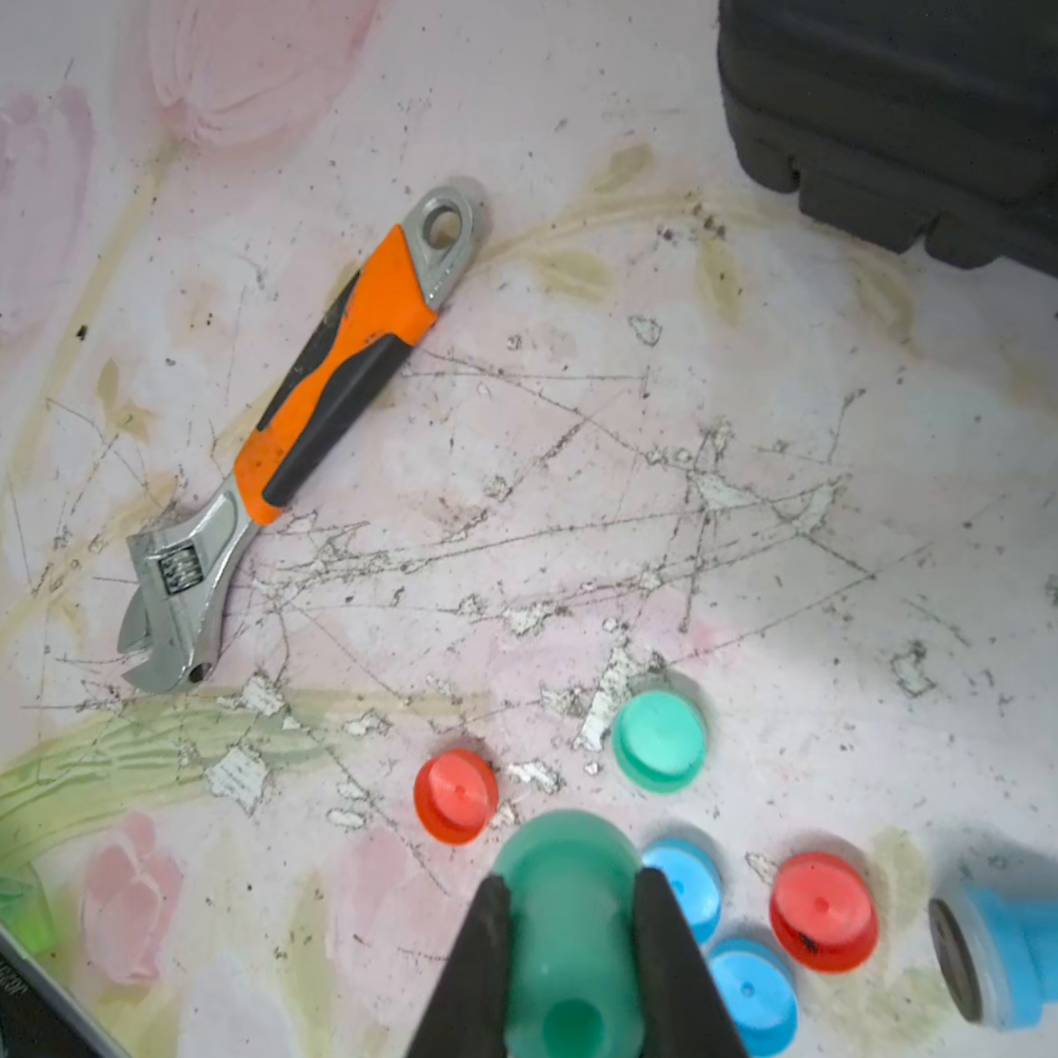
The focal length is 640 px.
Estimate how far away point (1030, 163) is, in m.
0.107
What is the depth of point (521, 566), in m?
0.199
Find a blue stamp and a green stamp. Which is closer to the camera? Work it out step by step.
Blue stamp: at (1040, 962), depth: about 13.8 cm
Green stamp: at (568, 935), depth: about 7.8 cm
Depths: 7.8 < 13.8
Closer: green stamp
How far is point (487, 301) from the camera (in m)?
0.202
